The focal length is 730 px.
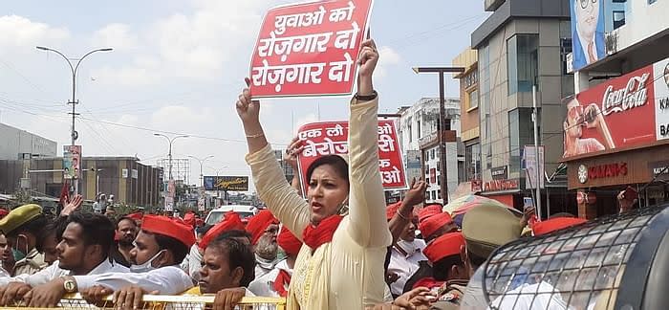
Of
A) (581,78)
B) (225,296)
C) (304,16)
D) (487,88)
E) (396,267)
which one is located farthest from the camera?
(487,88)

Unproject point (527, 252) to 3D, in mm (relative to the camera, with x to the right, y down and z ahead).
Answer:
(417, 210, 1585)

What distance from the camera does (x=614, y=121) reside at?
20.8 meters

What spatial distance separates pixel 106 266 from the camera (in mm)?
4062

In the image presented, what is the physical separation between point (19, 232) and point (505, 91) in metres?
31.3

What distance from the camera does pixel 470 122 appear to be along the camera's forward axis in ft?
148

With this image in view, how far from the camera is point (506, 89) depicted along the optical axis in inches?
1378

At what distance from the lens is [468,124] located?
4566 centimetres

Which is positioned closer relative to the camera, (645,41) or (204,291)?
(204,291)

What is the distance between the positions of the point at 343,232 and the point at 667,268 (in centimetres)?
175

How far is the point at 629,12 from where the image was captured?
21.1 metres

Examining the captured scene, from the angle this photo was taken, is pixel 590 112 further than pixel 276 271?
Yes

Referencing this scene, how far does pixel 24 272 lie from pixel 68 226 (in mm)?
1496

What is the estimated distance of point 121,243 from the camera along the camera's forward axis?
20.6 feet

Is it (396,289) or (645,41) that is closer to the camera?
(396,289)

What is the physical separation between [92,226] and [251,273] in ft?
3.01

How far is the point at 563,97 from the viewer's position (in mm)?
33906

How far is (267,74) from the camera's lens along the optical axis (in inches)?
169

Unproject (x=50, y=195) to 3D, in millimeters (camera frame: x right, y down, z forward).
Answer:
(-27673, 3953, 71312)

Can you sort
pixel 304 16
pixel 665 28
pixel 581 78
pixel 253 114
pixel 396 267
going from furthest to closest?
pixel 581 78 > pixel 665 28 > pixel 396 267 > pixel 304 16 > pixel 253 114

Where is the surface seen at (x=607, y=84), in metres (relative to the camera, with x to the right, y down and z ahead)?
(7.92, -2.04, 21.27)

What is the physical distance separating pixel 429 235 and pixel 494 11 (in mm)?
33886

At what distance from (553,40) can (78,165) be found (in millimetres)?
22357
